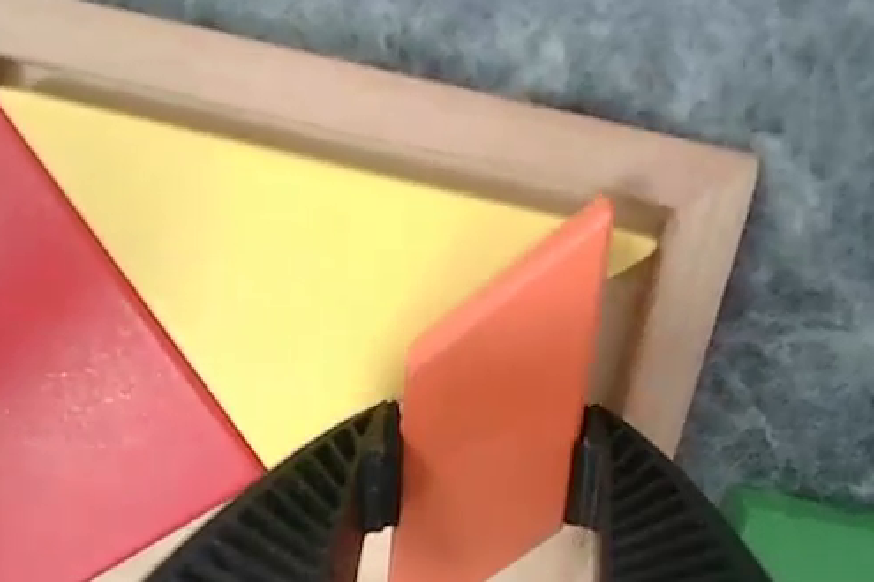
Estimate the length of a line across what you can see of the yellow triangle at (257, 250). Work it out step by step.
Real size ≈ 4.2 cm
Edge pixels: (221, 403), (281, 151)
Apparent size = √((281 - 221)² + (403 - 151)²) = 259 px
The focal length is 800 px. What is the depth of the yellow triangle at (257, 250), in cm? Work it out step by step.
Depth = focal length · real size / apparent size = 800 · 4.2 / 259 = 13.0 cm
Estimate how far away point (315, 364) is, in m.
0.128
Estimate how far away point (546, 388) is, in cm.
11.4
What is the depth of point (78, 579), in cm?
13.9
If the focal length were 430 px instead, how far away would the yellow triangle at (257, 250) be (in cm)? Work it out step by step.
Depth = focal length · real size / apparent size = 430 · 4.2 / 259 = 7.0 cm
